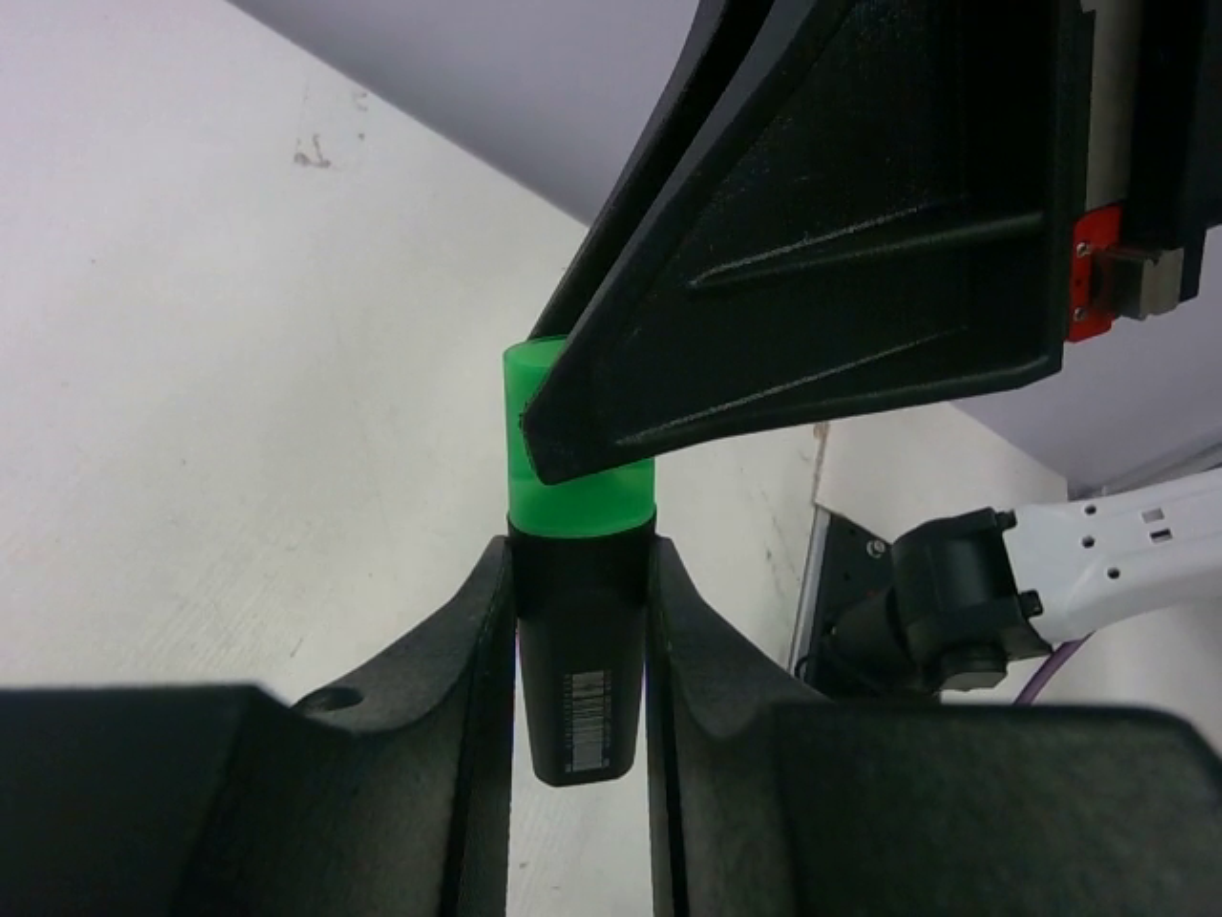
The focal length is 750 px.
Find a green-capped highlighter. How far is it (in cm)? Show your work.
Position in the image: (579, 533)
Edges: (515, 563), (648, 558)
Size in the image = √((648 - 515)² + (563 - 558)²) = 133 px
Physical size ≈ 2.4 cm
Depth = focal length · physical size / size in the image = 750 · 2.4 / 133 = 13.5 cm
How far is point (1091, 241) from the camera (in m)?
0.11
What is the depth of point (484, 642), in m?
0.10
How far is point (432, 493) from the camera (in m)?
0.44
